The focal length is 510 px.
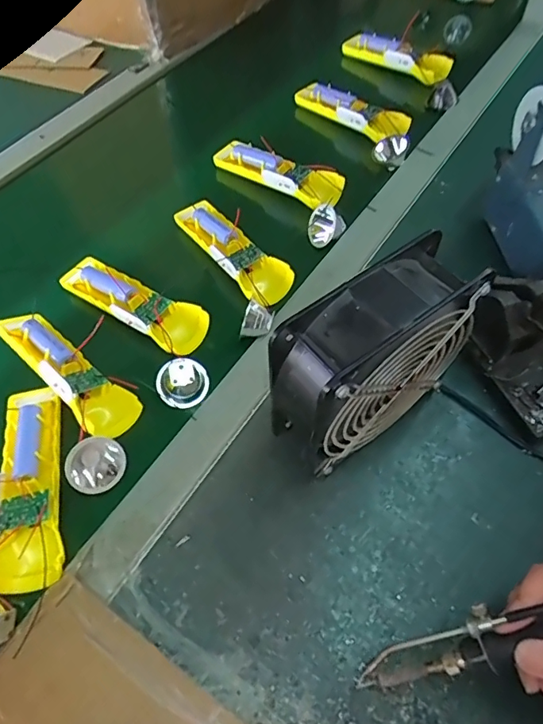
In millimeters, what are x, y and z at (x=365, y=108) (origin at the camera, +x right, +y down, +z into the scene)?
(103, -278, 556)

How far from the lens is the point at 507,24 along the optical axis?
0.538 metres

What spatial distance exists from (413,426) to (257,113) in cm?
41.1

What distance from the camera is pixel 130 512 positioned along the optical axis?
1.261 feet

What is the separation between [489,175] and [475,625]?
37.2cm

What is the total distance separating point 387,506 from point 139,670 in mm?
203

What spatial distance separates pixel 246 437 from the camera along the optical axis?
1.348 ft

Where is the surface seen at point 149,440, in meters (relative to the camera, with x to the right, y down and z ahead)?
(-0.100, 0.064, 0.417)

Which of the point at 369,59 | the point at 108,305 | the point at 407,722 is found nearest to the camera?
the point at 407,722

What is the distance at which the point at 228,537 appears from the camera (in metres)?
0.373

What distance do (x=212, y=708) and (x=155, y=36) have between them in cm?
68.3

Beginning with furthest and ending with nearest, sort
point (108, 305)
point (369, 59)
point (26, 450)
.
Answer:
1. point (369, 59)
2. point (108, 305)
3. point (26, 450)

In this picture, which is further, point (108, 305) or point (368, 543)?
point (108, 305)

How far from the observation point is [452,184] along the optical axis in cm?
49.9

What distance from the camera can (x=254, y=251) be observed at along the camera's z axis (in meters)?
0.486

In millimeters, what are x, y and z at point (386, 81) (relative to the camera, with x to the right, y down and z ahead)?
(138, -338, 612)

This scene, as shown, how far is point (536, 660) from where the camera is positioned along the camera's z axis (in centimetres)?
27.4

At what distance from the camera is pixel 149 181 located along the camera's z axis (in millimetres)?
753

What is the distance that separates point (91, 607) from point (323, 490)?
0.181 m

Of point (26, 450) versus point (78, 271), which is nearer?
point (26, 450)

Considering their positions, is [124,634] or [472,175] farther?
[472,175]

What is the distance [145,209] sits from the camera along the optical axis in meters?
0.782

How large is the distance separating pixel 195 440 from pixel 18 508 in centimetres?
13.6
